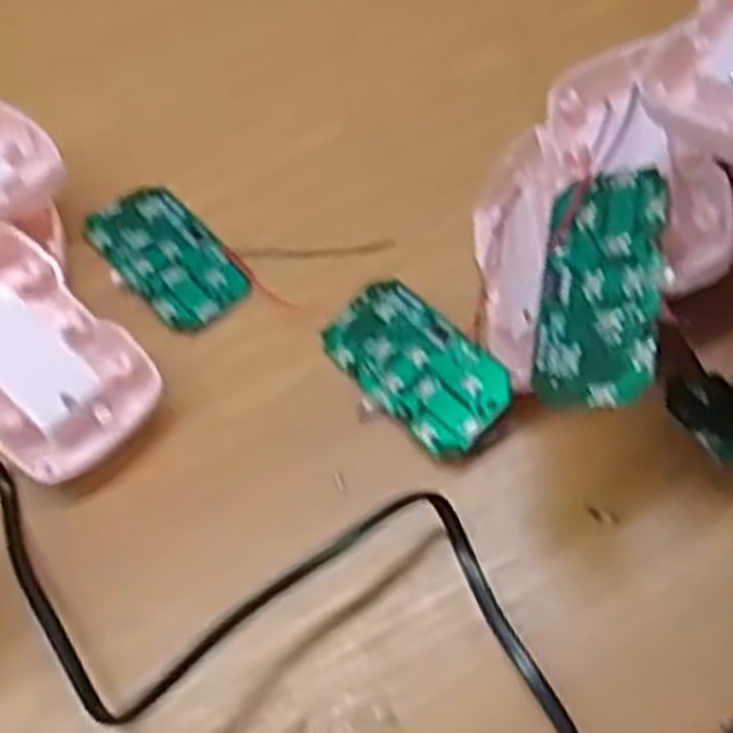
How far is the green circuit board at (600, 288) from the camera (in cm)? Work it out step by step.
Edge pixels: (611, 173), (591, 408)
Real size: about 6.9 cm
Size in the image = sqrt((611 - 591)^2 + (408 - 173)^2) = 236 px
Focal length: about 1040 px
Depth = focal length * real size / size in the image = 1040 * 6.9 / 236 = 30.4 cm
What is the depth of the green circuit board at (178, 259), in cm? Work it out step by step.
Edge pixels: (119, 197), (217, 320)
Real size: about 6.0 cm
Size in the image = sqrt((217 - 119)^2 + (320 - 197)^2) = 157 px
Depth = focal length * real size / size in the image = 1040 * 6.0 / 157 = 39.7 cm
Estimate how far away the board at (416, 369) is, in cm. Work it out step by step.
Edge pixels: (344, 308), (492, 430)
Real size: about 6.6 cm
Size in the image = sqrt((492 - 344)^2 + (430 - 308)^2) = 192 px
Depth = focal length * real size / size in the image = 1040 * 6.6 / 192 = 35.8 cm
